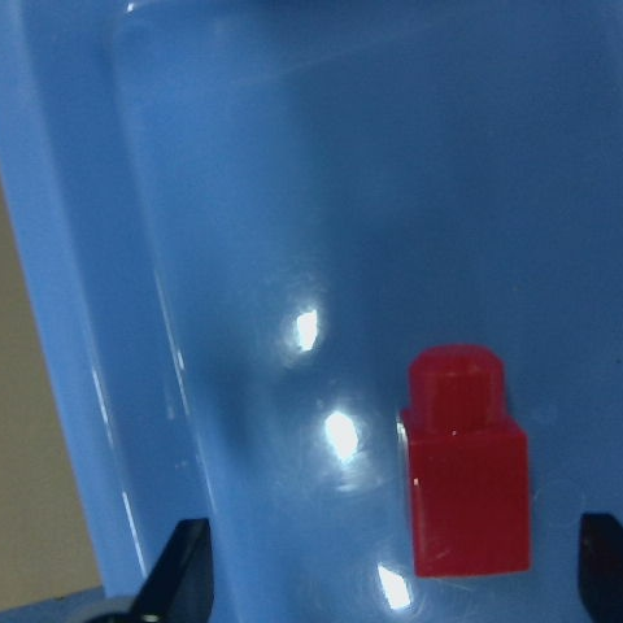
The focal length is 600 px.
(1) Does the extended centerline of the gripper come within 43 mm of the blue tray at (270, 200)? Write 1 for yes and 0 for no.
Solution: 0
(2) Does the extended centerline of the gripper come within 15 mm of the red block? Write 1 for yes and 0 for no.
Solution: 0
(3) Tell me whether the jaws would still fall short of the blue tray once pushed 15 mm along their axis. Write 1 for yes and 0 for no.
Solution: 1
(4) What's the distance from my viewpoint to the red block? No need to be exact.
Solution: 159 mm.
